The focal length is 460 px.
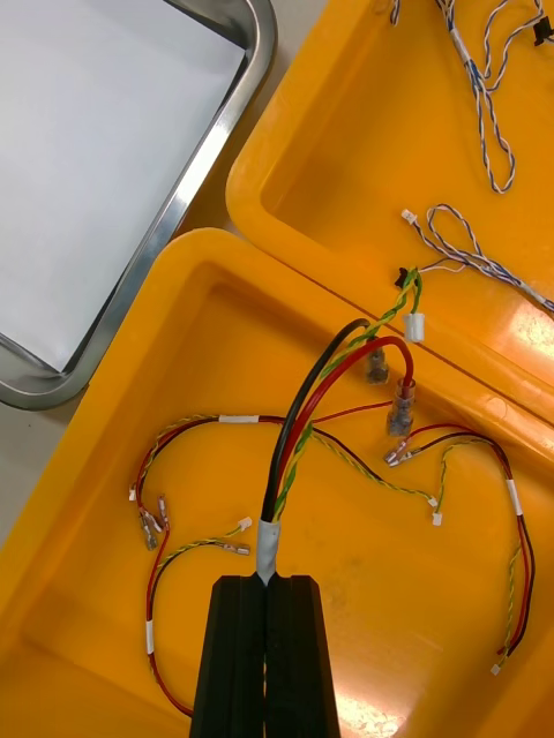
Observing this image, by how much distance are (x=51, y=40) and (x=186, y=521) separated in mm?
291

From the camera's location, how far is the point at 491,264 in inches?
10.47

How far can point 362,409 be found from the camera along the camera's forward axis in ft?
0.910

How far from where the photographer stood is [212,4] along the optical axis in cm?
24.3

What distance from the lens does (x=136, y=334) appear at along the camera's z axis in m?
0.208

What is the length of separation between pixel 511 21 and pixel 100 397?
0.988 feet

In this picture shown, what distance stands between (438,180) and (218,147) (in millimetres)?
128

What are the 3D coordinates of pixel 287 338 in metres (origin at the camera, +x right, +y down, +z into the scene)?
(0.012, -0.018, 0.274)

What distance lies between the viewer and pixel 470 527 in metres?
0.288

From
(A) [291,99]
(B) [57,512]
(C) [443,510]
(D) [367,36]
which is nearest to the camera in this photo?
(A) [291,99]

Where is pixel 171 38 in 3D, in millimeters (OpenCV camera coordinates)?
(-54, -185, 252)

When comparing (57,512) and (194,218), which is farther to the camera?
(194,218)

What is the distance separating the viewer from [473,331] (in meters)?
0.274

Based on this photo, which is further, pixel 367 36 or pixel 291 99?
pixel 367 36

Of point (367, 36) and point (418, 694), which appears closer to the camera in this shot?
point (367, 36)

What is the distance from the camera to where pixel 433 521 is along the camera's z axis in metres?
0.283

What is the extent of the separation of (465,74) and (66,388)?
0.936 feet

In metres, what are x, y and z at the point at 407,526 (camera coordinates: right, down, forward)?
(0.089, 0.100, 0.287)

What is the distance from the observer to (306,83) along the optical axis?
19.6 cm

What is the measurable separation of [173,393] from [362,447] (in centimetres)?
12.1

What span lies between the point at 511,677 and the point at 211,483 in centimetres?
24.0

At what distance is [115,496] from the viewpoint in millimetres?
284

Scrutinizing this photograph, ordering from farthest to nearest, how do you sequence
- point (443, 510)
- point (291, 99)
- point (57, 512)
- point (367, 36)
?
point (443, 510)
point (367, 36)
point (57, 512)
point (291, 99)
